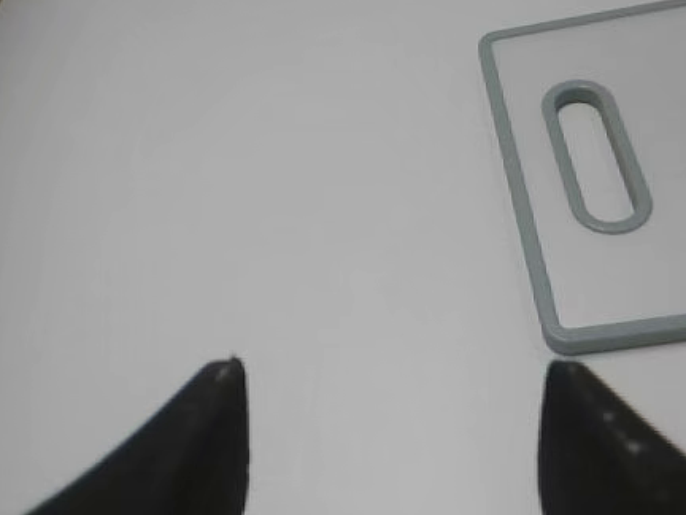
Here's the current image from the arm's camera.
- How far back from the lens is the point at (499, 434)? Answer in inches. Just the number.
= 13.3
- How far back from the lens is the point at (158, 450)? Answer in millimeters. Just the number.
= 92
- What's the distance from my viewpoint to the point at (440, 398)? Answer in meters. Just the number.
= 0.354
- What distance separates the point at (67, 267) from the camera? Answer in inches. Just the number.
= 17.6
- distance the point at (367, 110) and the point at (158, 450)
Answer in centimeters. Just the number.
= 39.8
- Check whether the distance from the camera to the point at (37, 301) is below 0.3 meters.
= no
